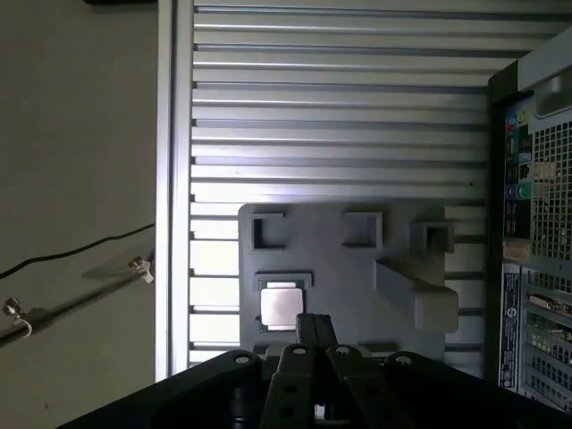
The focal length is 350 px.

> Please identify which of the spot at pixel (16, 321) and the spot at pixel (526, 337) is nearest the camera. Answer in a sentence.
Depth-wise, of the spot at pixel (16, 321) and the spot at pixel (526, 337), the nearer is the spot at pixel (526, 337).
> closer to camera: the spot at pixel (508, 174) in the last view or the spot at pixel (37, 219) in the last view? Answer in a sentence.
Of the spot at pixel (508, 174) in the last view and the spot at pixel (37, 219) in the last view, the lower depth value goes to the spot at pixel (508, 174) in the last view.
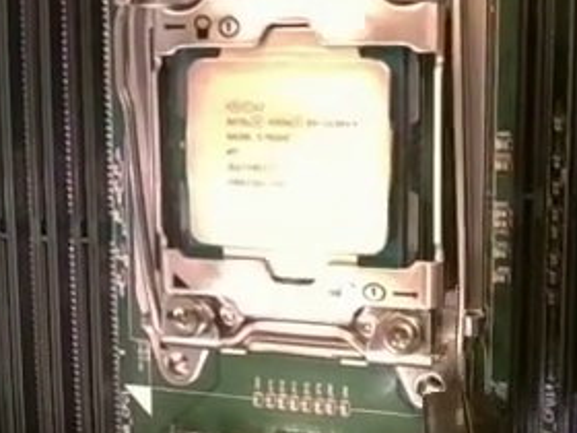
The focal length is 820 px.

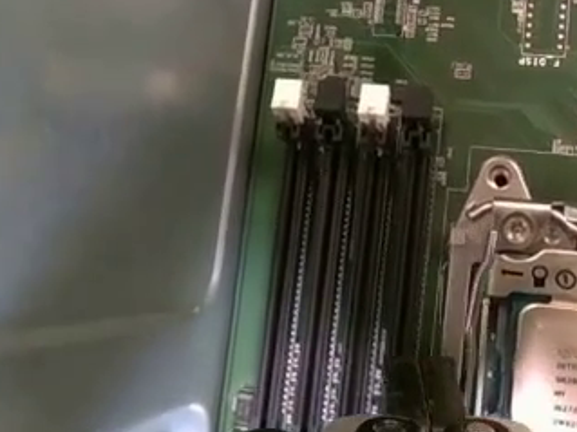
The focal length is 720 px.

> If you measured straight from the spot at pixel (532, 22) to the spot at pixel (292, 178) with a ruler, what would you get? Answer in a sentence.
The spot at pixel (532, 22) and the spot at pixel (292, 178) sit about 70 mm from each other.
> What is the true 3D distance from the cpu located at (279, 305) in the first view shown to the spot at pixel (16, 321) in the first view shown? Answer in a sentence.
The vector from the cpu located at (279, 305) in the first view shown to the spot at pixel (16, 321) in the first view shown has a length of 365 mm.
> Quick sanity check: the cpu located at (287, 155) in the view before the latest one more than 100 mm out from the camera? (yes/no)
yes
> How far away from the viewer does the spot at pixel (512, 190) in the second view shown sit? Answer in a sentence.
The camera is separated from the spot at pixel (512, 190) in the second view shown by 152 mm.
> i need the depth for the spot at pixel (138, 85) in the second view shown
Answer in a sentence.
The distance from the camera to the spot at pixel (138, 85) in the second view shown comes out to 173 mm.
